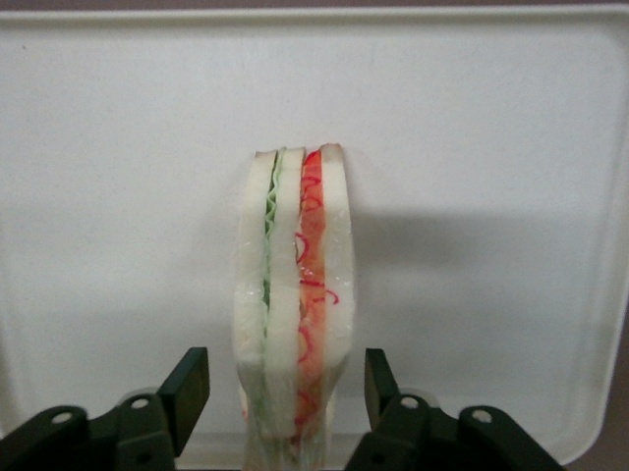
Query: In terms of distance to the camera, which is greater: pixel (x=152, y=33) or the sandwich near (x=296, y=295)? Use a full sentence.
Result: Between pixel (x=152, y=33) and the sandwich near (x=296, y=295), the greater distance from the camera belongs to pixel (x=152, y=33).
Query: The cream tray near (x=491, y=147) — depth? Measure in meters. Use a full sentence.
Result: The cream tray near (x=491, y=147) lies at roughly 0.204 m from the camera.
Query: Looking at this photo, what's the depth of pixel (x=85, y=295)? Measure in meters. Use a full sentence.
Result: In camera coordinates, pixel (x=85, y=295) has a depth of 0.229 m.
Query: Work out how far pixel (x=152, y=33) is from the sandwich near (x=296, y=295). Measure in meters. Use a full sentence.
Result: The vector from pixel (x=152, y=33) to the sandwich near (x=296, y=295) has a length of 0.156 m.
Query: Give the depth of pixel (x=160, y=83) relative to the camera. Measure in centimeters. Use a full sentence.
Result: The distance between the lens and pixel (x=160, y=83) is 19.9 cm.
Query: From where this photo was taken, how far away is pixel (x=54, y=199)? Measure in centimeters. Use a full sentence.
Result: Relative to the camera, pixel (x=54, y=199) sits at a depth of 21.5 cm.
